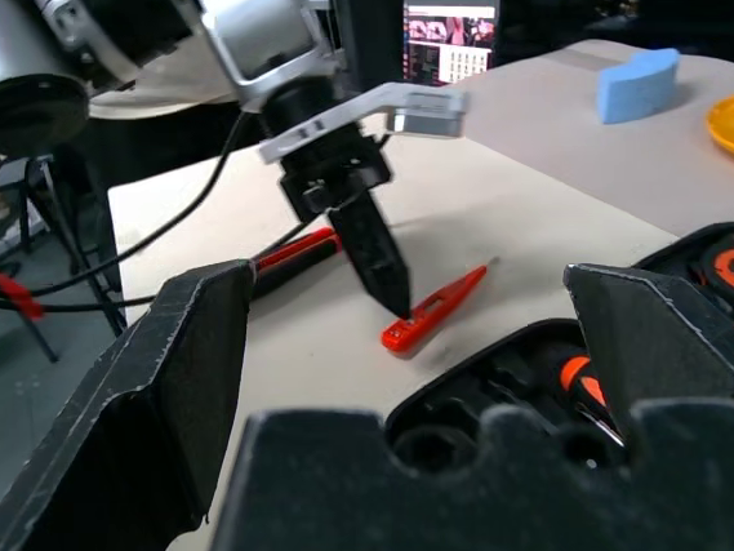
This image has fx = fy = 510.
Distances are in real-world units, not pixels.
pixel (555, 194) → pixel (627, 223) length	3in
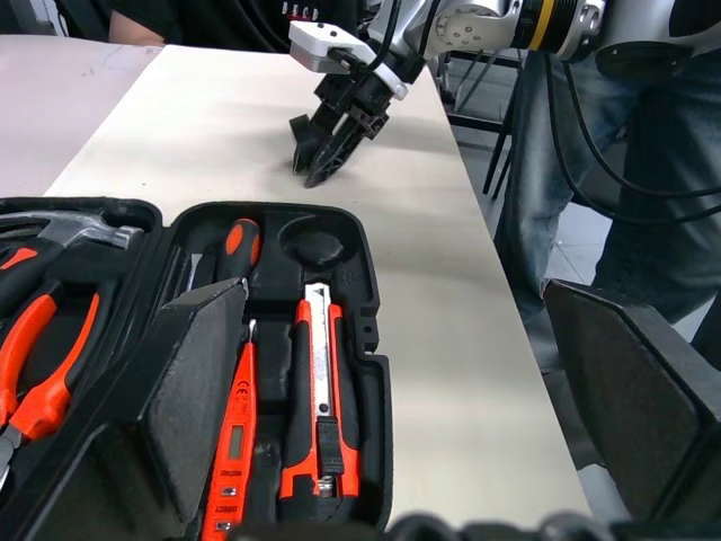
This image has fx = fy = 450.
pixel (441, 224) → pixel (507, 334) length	5in
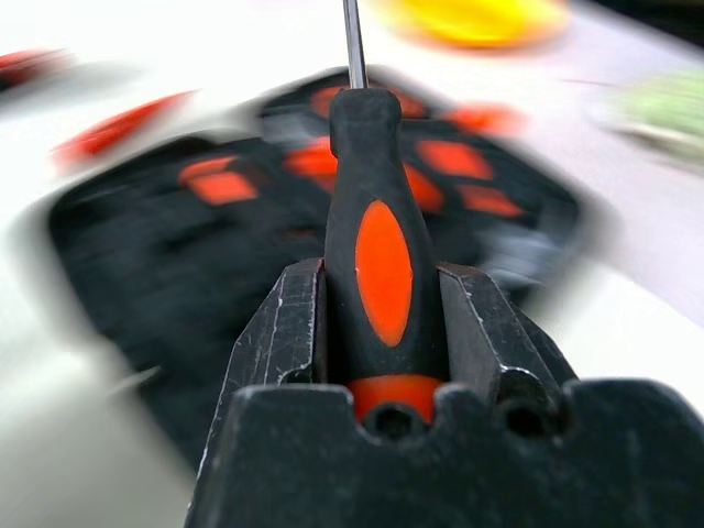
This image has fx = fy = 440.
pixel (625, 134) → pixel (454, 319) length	15in
